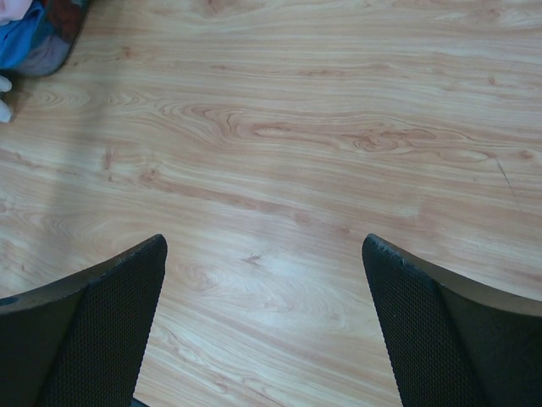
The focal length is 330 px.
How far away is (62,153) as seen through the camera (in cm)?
53.2

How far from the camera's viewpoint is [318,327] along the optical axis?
0.340 meters

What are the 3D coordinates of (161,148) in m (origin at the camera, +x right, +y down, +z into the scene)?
(-0.149, -0.075, 0.460)

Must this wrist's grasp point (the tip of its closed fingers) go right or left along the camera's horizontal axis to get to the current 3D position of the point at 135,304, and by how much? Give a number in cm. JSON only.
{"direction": "left", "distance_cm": 4.6}

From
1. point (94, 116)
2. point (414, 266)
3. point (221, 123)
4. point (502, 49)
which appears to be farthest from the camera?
point (94, 116)

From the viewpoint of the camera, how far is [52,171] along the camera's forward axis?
53.3 cm

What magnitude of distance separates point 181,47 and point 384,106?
12.24 inches

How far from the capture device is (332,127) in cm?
37.7

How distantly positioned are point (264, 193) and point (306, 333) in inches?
6.36

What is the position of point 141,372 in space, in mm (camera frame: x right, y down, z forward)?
(-155, 211, 403)

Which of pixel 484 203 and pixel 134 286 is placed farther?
pixel 484 203

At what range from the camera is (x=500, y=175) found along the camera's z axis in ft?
1.012

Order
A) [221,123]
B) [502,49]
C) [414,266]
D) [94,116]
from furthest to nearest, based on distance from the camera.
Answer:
1. [94,116]
2. [221,123]
3. [502,49]
4. [414,266]

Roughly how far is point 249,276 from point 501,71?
34.0 centimetres

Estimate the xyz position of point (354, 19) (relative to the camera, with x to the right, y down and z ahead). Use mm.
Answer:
(106, -221, 395)

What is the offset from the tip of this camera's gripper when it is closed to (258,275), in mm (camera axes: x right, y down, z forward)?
(-9, 64, 225)

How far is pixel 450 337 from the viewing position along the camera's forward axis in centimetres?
8.1

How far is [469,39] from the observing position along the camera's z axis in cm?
34.3

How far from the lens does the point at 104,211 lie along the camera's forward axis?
18.69 inches

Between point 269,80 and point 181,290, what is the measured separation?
11.30 inches

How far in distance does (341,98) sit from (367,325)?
9.80 inches

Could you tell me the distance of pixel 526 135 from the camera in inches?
12.11

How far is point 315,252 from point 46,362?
0.304 m

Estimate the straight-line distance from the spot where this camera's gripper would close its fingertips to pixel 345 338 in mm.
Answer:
229

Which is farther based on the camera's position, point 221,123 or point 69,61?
point 69,61

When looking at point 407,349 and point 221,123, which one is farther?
point 221,123

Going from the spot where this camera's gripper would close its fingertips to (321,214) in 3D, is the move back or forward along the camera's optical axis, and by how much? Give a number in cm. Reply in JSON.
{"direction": "forward", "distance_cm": 21.3}
